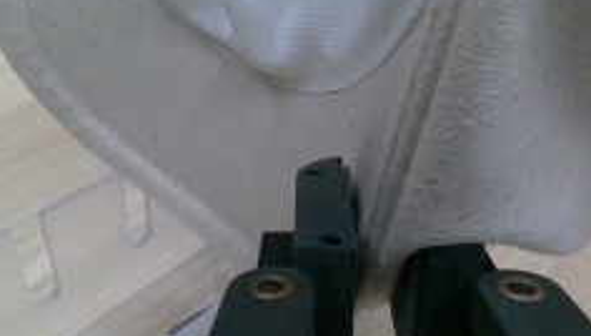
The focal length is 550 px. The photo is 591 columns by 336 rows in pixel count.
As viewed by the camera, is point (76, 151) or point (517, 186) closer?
point (517, 186)

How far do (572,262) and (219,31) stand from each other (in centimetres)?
21.2

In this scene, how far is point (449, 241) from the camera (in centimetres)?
8.2

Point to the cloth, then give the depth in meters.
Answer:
(574, 96), 0.072 meters

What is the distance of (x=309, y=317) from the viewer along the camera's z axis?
6.7 centimetres

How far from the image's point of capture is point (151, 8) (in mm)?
157

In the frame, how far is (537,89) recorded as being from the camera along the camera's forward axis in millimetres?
70

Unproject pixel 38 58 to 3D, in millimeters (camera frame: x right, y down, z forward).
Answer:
(-71, -30, 158)

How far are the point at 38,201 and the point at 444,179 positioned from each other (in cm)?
23.8

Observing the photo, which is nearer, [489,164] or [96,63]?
[489,164]

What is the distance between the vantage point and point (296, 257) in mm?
81

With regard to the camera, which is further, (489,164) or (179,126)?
(179,126)

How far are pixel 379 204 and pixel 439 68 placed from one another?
2.4 cm

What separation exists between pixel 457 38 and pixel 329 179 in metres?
0.041

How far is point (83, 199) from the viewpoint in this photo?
191 millimetres

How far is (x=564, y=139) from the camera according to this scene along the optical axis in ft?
0.250

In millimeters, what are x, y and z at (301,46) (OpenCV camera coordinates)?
(2, -26, 119)

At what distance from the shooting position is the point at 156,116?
0.167 m
